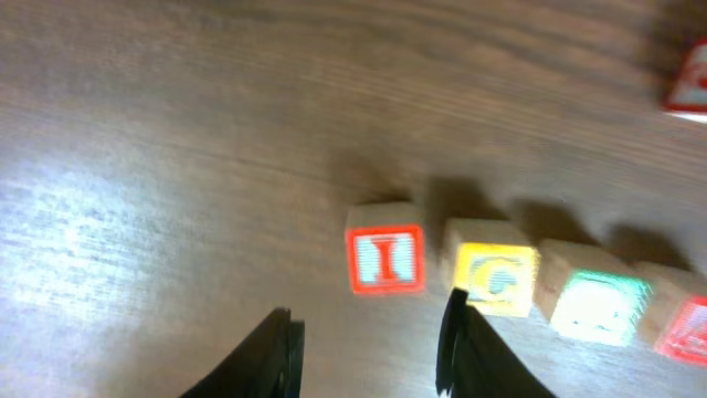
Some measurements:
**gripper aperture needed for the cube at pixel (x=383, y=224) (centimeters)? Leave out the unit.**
3.0

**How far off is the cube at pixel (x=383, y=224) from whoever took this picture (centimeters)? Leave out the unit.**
14.6

